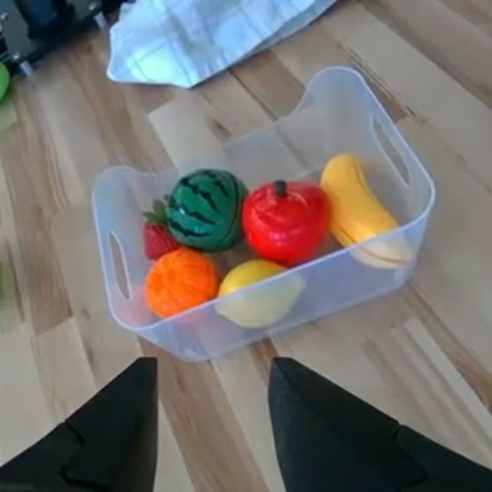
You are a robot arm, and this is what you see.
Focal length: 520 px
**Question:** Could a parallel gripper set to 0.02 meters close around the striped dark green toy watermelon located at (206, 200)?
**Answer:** Nope

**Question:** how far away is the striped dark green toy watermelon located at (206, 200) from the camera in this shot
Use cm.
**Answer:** 34.5 centimeters from the camera.

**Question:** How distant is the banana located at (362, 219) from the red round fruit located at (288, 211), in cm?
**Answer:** Roughly 4.6 centimeters in a straight line.

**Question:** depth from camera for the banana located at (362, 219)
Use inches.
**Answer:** The depth is 12.7 inches.

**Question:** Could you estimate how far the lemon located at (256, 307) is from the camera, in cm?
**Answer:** 30.2 centimeters, roughly.

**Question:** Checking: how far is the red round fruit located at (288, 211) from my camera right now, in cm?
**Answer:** The red round fruit located at (288, 211) sits about 32.5 centimeters away.

